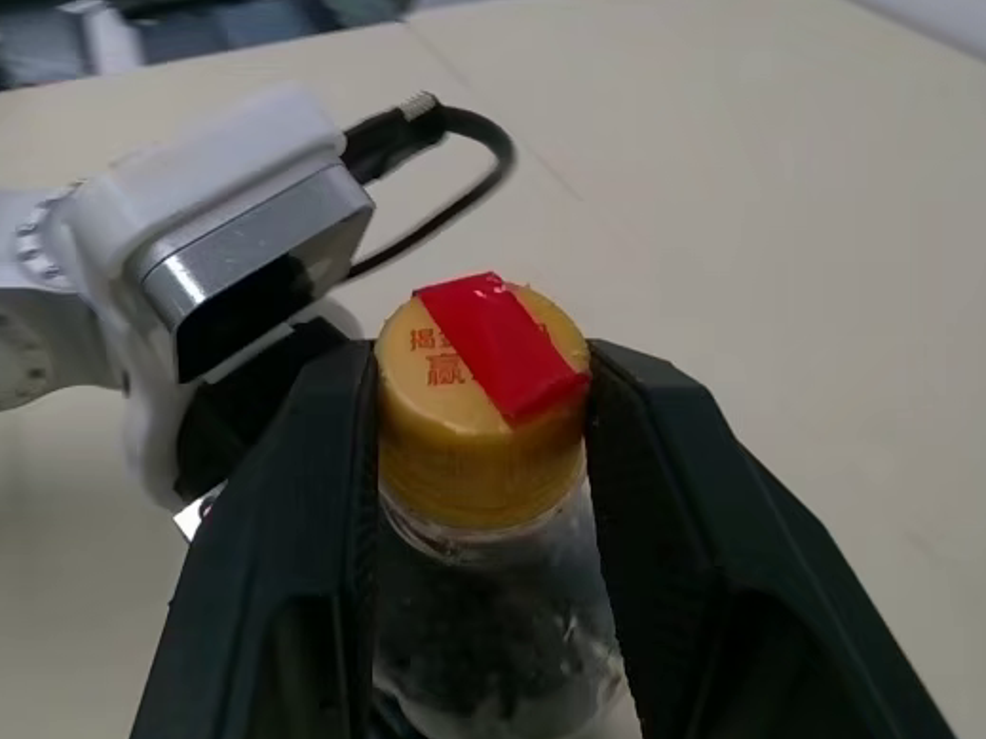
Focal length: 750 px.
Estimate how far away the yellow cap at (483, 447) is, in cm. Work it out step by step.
True size ≈ 2.7 cm
Edge pixels: (380, 384), (562, 496)
Size in the image = √((562 - 380)² + (496 - 384)²) = 214 px
Distance = focal length · true size / size in the image = 750 · 2.7 / 214 = 9.5 cm
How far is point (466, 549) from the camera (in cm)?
10.1
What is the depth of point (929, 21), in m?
0.627
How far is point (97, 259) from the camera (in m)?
0.118
